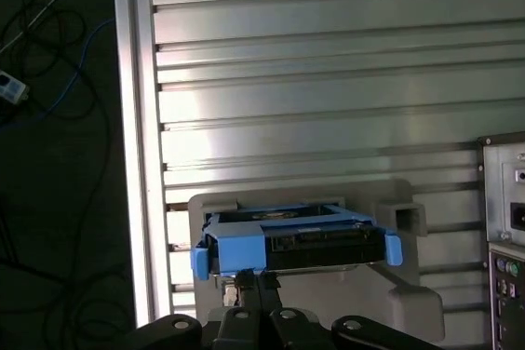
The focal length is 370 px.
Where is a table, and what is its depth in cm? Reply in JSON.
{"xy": [303, 68], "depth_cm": 36.7}
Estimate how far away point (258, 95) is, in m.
0.37
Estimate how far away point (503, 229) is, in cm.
34.6
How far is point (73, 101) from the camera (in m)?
1.20
